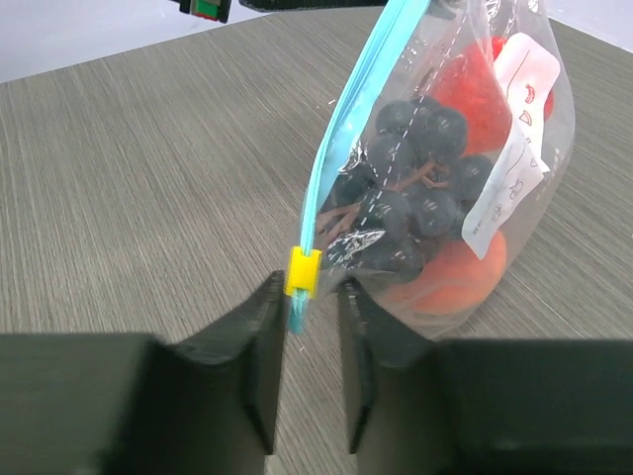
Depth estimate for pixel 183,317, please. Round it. It's about 26 cm away.
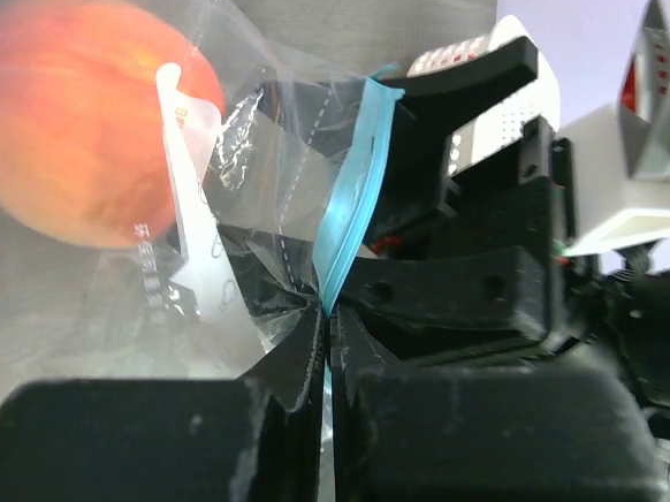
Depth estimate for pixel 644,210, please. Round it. It's about 13 cm away.
